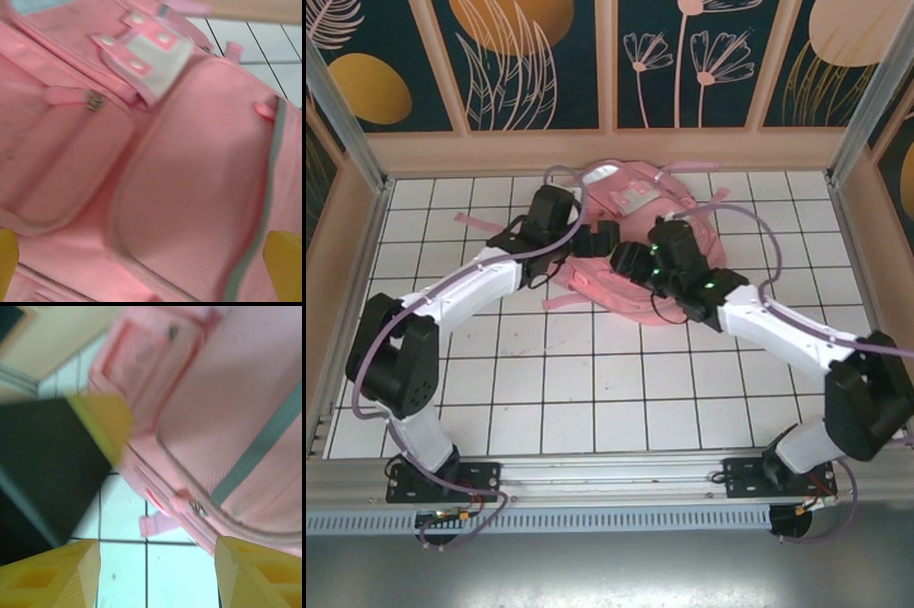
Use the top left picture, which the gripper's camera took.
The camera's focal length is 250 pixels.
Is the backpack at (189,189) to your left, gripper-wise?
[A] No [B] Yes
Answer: A
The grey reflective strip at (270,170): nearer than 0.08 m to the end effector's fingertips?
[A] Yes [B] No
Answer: B
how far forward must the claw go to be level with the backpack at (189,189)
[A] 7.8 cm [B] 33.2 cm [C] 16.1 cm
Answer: A
